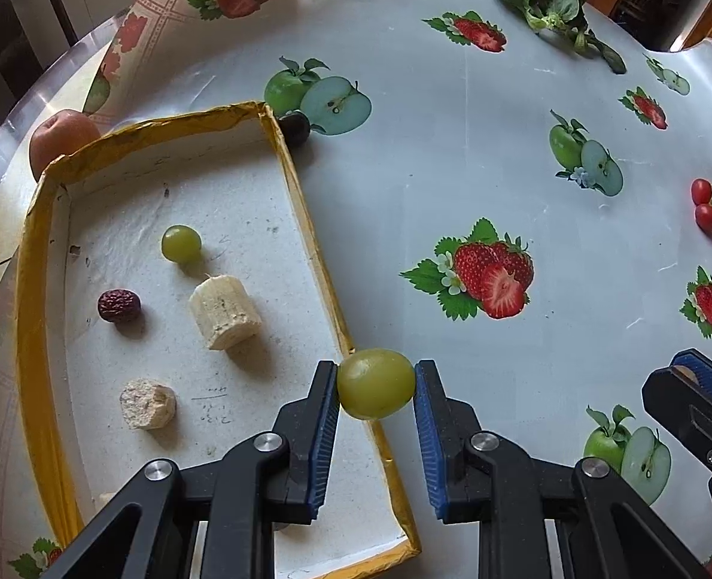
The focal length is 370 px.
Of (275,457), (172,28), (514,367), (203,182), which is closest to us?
(275,457)

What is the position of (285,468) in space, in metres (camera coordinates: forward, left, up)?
(0.074, 0.016, -0.040)

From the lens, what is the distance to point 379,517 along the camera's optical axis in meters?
0.17

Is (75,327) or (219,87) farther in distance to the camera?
(219,87)

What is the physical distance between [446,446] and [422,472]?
13.3 cm

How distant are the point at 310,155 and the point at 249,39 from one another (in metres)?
0.15

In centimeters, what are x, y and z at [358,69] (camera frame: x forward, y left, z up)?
(28.0, 0.0, 19.0)

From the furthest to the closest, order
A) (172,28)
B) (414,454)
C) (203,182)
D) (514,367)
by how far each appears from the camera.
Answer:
(172,28), (203,182), (514,367), (414,454)

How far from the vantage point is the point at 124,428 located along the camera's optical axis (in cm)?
17.9

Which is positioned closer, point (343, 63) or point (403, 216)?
point (403, 216)

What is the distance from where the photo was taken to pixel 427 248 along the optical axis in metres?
0.24

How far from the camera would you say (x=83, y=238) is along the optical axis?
0.22 meters

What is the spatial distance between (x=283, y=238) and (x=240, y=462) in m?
0.18

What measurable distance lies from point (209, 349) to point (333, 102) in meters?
0.21

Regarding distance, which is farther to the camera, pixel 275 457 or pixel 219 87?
pixel 219 87

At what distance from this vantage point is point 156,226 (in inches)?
9.05

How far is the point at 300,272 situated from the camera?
0.735ft

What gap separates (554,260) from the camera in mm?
246

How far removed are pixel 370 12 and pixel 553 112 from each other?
20.7cm

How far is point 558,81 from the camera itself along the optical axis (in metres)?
0.30

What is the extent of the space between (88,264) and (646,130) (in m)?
0.57

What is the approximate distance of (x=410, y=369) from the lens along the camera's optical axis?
4.39 inches

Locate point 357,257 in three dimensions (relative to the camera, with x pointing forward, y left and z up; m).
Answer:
(0.236, -0.001, 0.021)
